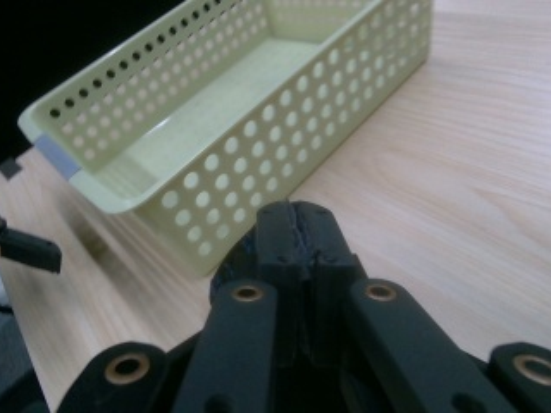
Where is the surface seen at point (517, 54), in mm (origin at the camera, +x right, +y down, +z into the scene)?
(180, -114, 287)

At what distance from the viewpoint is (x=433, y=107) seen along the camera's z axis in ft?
0.91

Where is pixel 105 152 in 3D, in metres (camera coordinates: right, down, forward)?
(-0.166, -0.053, 0.357)

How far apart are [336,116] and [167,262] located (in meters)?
0.15

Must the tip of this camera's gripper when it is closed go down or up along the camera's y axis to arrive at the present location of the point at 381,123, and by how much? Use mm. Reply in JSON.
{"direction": "up", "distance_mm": 69}

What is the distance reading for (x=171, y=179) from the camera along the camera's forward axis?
18.1 cm

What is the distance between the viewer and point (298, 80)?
0.22 m

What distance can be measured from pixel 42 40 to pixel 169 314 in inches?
23.87

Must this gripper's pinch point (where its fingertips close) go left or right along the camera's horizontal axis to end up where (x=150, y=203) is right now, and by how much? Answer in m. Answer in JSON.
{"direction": "left", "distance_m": 0.064}

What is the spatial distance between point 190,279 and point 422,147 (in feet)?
0.58

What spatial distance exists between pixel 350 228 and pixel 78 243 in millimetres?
218

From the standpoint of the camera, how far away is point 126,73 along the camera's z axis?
0.34m

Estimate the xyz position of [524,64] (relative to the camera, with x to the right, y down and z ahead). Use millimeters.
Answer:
(179, -103, 278)

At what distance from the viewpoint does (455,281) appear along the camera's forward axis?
19.2 cm

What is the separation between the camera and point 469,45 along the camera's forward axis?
1.017 ft

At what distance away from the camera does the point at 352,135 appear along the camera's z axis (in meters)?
0.28

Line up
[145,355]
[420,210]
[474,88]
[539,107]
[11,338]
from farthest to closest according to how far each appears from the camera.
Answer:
[11,338] > [474,88] > [539,107] > [420,210] > [145,355]

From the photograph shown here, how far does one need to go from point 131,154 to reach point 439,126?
10.70 inches

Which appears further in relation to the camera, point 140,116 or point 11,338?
point 11,338

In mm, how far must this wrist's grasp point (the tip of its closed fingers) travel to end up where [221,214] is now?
113

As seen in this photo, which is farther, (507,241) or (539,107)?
(539,107)

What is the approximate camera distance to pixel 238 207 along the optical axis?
228mm

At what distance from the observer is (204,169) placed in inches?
7.72

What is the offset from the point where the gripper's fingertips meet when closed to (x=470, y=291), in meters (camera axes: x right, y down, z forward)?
(0.092, 0.035, 0.074)

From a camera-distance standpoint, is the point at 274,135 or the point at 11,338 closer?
the point at 274,135

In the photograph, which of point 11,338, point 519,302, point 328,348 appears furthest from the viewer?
point 11,338

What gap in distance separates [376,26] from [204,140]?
0.17 meters
